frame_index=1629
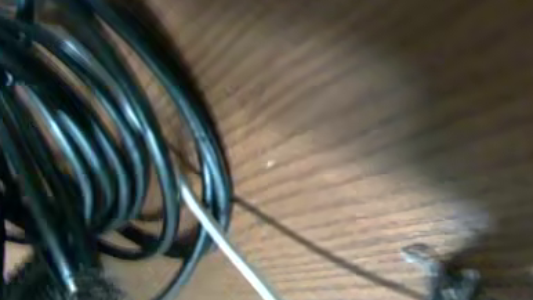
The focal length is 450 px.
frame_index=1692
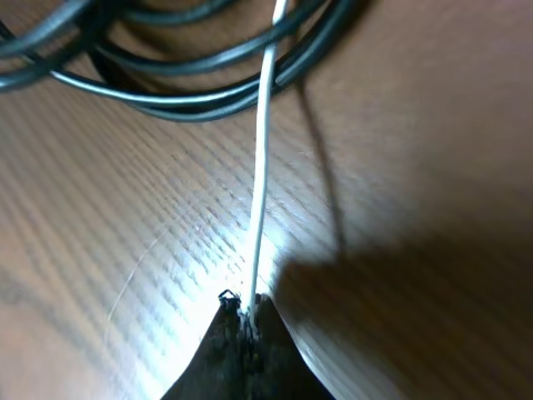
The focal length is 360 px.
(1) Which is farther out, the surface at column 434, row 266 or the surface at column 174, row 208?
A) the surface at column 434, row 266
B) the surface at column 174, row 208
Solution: B
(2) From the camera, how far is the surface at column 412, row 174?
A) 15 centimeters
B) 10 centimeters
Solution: B
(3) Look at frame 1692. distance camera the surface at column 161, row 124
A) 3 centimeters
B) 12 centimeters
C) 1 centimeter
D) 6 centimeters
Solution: B
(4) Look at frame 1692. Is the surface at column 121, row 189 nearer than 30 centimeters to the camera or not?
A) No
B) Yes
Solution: B
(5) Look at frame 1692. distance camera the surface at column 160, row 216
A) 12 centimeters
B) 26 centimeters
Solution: A
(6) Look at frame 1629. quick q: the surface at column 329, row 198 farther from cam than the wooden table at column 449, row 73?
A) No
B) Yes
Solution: B
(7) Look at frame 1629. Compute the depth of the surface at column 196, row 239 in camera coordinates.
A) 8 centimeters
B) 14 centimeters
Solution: B
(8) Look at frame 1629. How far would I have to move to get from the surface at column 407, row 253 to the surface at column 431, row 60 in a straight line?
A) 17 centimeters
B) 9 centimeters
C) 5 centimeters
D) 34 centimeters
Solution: C
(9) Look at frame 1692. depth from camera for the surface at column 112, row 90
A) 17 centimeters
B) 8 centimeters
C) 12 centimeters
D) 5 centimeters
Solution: C
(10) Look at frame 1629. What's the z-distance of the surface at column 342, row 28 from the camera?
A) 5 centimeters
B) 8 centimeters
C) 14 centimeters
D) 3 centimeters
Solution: B
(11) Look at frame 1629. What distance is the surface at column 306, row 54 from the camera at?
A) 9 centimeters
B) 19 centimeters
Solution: A
